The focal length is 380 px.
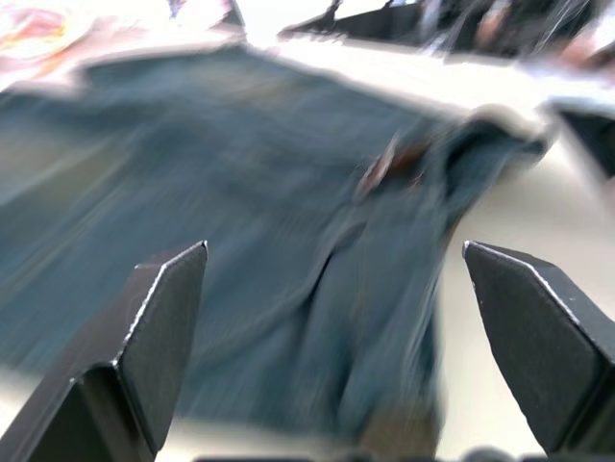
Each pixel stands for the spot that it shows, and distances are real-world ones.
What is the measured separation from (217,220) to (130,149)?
0.13m

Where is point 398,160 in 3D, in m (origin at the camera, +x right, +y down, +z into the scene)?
(0.070, -0.054, 0.295)

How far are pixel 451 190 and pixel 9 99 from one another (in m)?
0.44

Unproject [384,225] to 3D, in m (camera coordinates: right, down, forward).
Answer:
(0.050, -0.002, 0.249)

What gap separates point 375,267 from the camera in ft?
0.74

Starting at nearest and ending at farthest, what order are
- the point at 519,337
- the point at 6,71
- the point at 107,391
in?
1. the point at 107,391
2. the point at 519,337
3. the point at 6,71

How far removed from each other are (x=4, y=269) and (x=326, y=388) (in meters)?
0.20

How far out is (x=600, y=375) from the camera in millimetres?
59

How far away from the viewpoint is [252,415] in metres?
0.16

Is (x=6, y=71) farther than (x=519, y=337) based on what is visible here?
Yes

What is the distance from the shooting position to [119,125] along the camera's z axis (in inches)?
13.88

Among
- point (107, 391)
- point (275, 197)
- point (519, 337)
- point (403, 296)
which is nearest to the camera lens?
point (107, 391)

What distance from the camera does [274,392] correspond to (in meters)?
0.17

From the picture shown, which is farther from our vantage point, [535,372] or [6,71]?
[6,71]

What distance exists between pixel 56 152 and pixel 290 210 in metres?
0.21

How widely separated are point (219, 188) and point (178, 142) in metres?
0.08

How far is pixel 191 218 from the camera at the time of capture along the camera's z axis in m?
0.26

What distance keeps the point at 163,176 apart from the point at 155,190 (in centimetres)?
1.6

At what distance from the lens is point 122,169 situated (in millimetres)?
301

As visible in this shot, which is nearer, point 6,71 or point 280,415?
point 280,415

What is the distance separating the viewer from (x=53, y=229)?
248 mm

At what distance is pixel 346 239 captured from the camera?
24.5 cm

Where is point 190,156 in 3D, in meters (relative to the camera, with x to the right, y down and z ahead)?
(-0.096, -0.059, 0.309)
